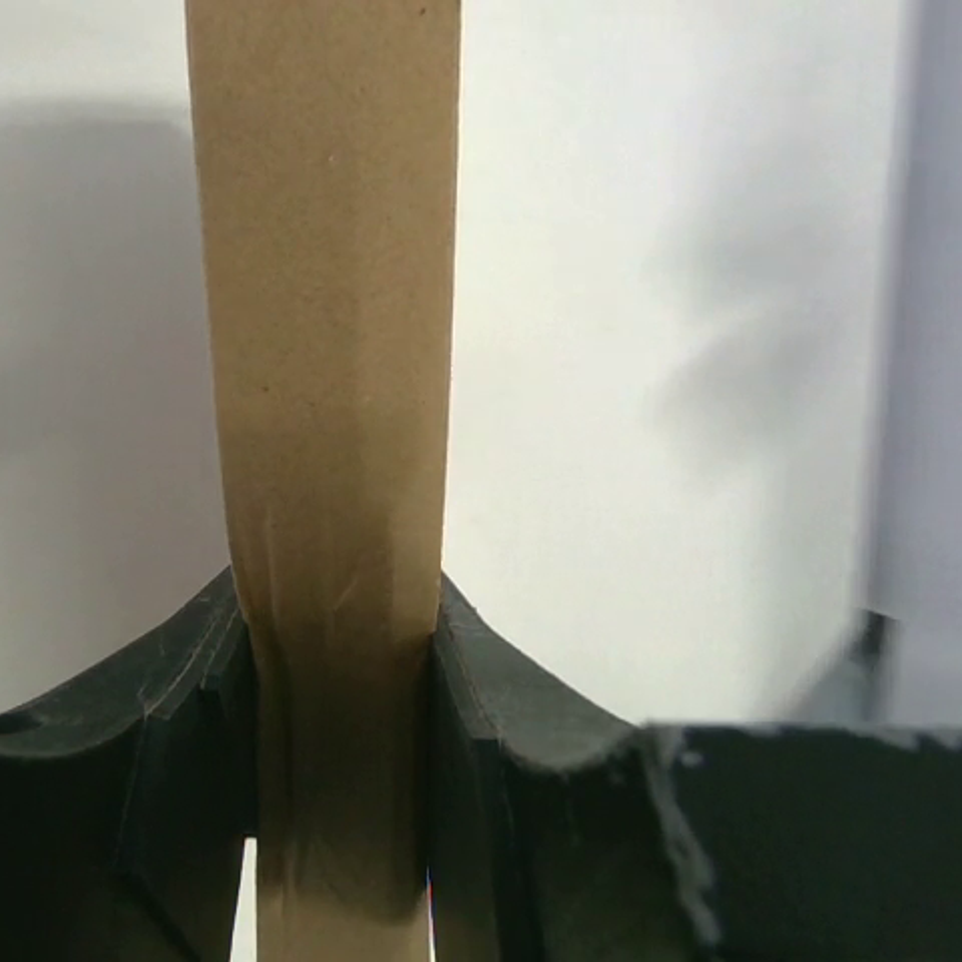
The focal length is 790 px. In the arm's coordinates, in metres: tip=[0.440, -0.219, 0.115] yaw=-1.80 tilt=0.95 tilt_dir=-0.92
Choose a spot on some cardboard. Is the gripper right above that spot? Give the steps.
Cardboard: at (323, 99)
Going straight down, the gripper lands at: (121, 487)
Error right in the picture: about -0.036 m, after correcting for the viewing angle (in raw pixels, the point is right of the landing spot)
Error up in the picture: about 0.070 m
Picture right, in the arm's axes = (cos(yaw), sin(yaw)) = (cos(-1.80), sin(-1.80)) = (-0.227, -0.974)
Picture up, in the arm's axes = (-sin(yaw), cos(yaw)) = (0.974, -0.227)
Move = error right * picture right + error up * picture up = -0.036 * (-0.227, -0.974) + 0.070 * (0.974, -0.227) = (0.076, 0.019) m
Goal = tip + move = (0.440, -0.219) + (0.076, 0.019) = (0.516, -0.200) m
Distance to move = sqrt(0.076^2 + 0.019^2) = 0.078 m
Lined up (within 0.02 m)? 0.078 >= 0.02, so no
